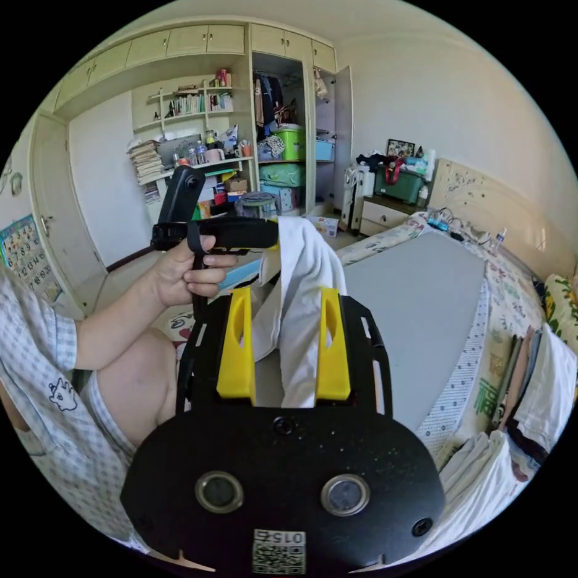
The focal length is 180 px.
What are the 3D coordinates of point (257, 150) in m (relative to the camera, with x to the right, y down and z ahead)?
(-0.380, -1.711, 1.769)

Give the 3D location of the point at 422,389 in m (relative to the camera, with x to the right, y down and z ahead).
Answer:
(0.302, 0.223, 0.288)

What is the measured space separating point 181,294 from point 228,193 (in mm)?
2203

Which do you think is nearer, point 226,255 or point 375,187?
point 226,255

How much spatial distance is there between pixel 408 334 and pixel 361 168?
202.7 centimetres

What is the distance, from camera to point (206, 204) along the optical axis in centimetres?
203.4

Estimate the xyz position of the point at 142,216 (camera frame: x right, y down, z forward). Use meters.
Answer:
(-2.003, -1.001, 1.797)

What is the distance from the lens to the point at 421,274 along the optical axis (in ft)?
2.068

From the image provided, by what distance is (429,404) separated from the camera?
25.9 cm

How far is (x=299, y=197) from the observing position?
8.318ft

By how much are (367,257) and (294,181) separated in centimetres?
199.9

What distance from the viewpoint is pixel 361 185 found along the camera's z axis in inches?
68.46

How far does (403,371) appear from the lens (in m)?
0.328

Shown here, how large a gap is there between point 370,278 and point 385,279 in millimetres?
62

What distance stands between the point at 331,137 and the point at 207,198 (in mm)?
2126

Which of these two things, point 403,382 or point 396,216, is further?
point 396,216

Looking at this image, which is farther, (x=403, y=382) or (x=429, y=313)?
(x=429, y=313)

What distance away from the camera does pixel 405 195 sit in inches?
60.91

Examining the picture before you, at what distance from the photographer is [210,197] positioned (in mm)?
2041

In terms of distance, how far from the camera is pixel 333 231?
2092 millimetres

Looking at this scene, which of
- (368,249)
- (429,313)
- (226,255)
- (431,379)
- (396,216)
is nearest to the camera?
(226,255)

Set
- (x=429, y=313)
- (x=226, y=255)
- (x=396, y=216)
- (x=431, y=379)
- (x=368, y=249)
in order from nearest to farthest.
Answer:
(x=226, y=255) < (x=431, y=379) < (x=429, y=313) < (x=368, y=249) < (x=396, y=216)

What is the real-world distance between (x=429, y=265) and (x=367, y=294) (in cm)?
47.7
